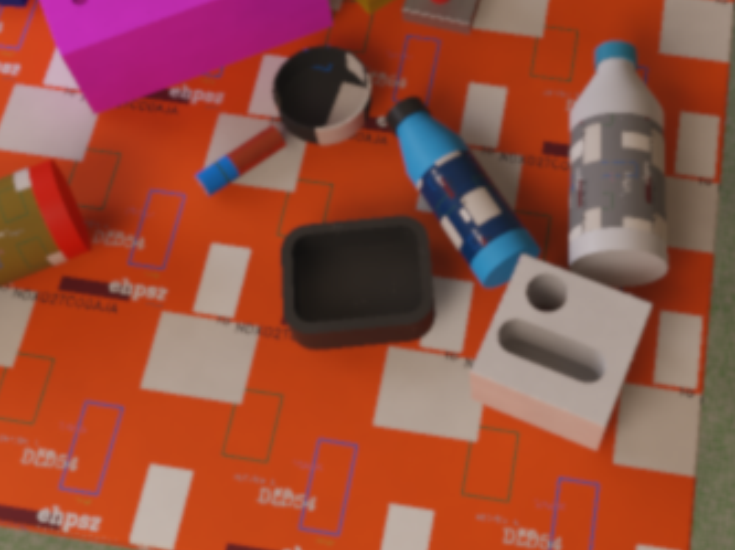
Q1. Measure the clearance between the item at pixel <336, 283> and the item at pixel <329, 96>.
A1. 3in

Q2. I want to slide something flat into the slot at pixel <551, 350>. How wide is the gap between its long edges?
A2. 1in

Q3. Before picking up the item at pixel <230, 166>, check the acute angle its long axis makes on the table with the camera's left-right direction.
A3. 36 deg

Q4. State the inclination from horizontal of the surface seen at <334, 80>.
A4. 0 deg

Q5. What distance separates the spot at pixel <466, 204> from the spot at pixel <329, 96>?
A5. 6in

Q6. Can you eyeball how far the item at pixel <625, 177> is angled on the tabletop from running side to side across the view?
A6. 86 deg

